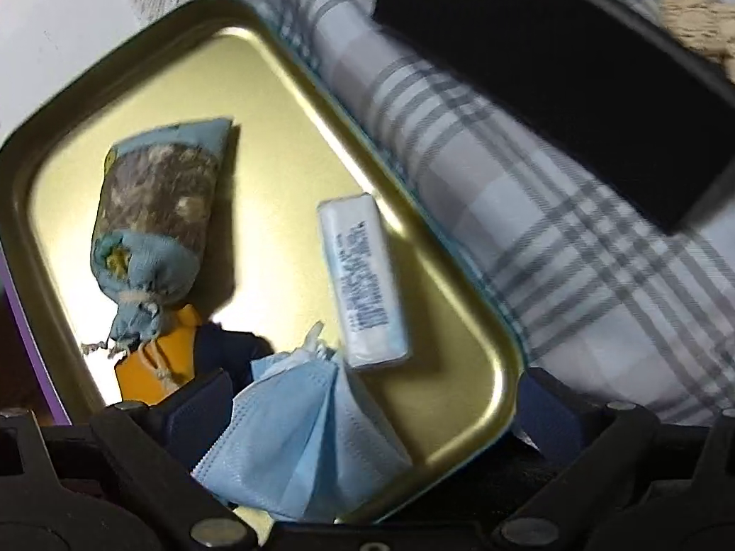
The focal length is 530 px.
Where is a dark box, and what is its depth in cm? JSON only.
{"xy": [557, 76], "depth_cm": 18.3}
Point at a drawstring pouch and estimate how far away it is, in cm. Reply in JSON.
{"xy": [160, 210], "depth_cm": 24.3}
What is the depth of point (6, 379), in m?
0.538
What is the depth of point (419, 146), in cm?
22.3
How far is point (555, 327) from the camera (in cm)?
21.2
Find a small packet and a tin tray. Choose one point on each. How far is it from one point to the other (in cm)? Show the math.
Small packet: at (363, 281), depth ≈ 21.8 cm
Tin tray: at (259, 90), depth ≈ 29.4 cm
Difference across the image ≈ 12.4 cm
Depth difference = 29.4 - 21.8 = 7.6 cm
Distance = √(difference across the image² + depth difference²) = √(12.4² + 7.6²) = 14.5 cm
